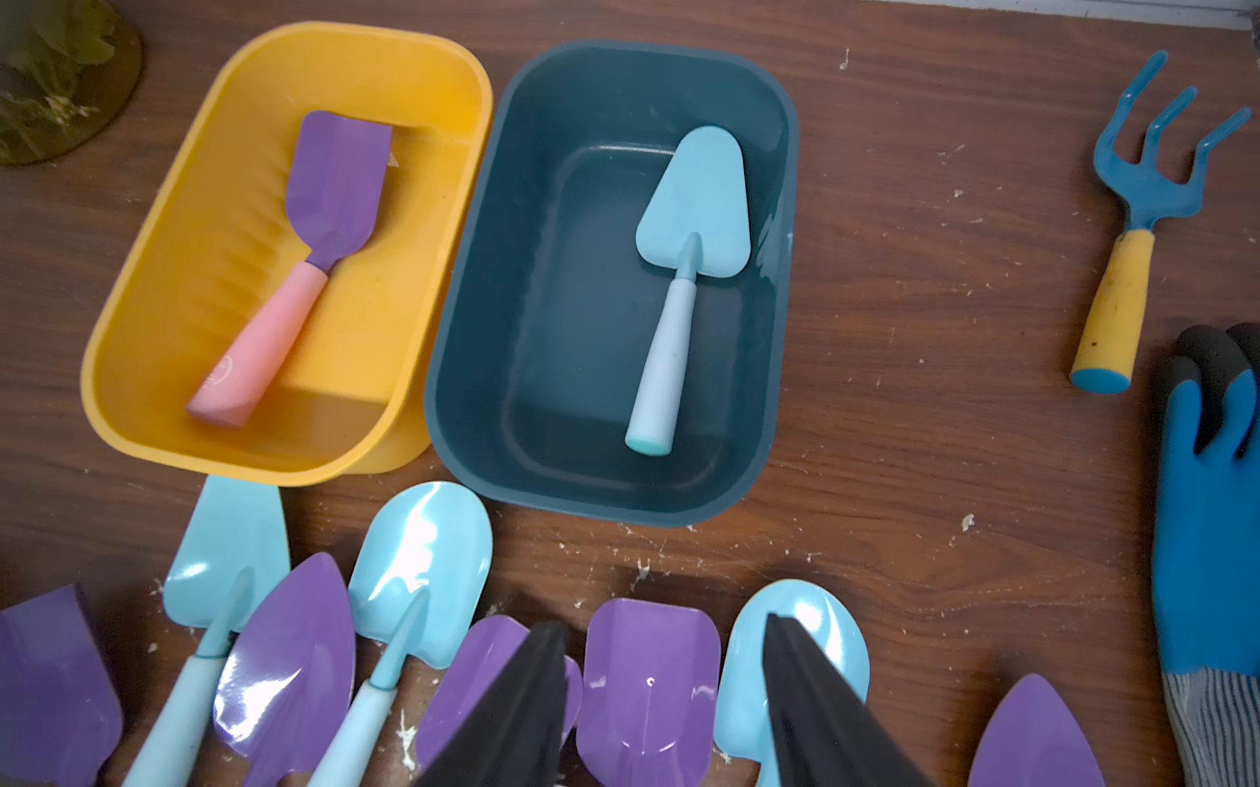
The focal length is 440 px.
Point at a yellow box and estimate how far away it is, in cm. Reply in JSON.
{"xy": [171, 239], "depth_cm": 24.8}
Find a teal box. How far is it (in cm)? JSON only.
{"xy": [532, 206], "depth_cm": 28.7}
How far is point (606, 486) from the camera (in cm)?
25.8
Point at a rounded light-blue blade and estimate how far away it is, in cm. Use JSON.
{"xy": [836, 636], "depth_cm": 23.0}
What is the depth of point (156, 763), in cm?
21.7
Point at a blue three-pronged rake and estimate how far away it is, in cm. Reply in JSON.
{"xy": [1152, 178], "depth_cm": 30.5}
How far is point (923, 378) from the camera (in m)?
0.281
